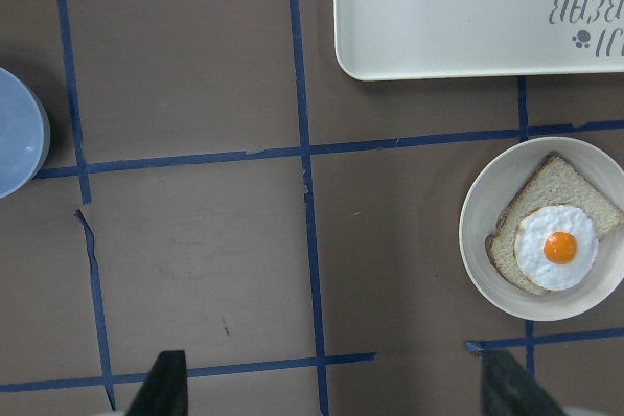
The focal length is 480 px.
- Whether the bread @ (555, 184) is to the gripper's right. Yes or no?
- Yes
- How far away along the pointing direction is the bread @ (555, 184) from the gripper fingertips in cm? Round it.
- 36 cm
